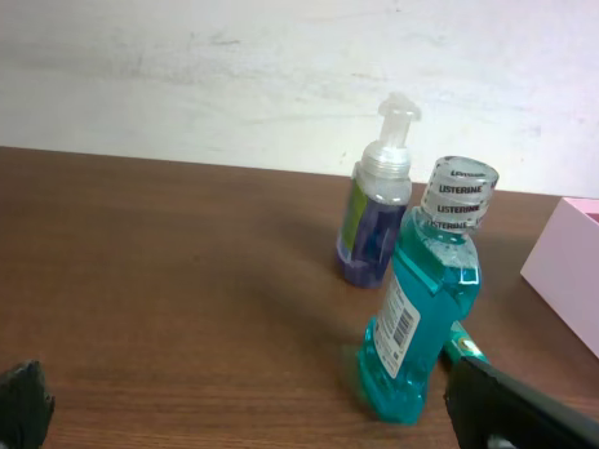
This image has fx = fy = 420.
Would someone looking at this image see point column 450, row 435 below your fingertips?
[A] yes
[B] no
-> [A] yes
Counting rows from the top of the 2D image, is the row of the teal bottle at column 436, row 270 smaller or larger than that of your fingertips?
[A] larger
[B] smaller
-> [B] smaller
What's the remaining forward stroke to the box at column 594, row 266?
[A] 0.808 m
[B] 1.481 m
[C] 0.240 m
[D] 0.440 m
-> [C] 0.240 m
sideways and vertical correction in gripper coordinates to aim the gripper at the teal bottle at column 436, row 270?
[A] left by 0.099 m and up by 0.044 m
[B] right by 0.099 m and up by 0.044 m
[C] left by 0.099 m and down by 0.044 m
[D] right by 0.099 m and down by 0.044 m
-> [D] right by 0.099 m and down by 0.044 m
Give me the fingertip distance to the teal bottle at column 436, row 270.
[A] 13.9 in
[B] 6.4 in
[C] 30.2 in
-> [B] 6.4 in
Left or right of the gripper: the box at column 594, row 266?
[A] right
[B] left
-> [A] right
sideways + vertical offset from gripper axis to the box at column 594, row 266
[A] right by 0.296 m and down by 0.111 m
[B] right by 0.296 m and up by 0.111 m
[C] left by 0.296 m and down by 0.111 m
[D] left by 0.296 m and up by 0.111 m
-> [A] right by 0.296 m and down by 0.111 m
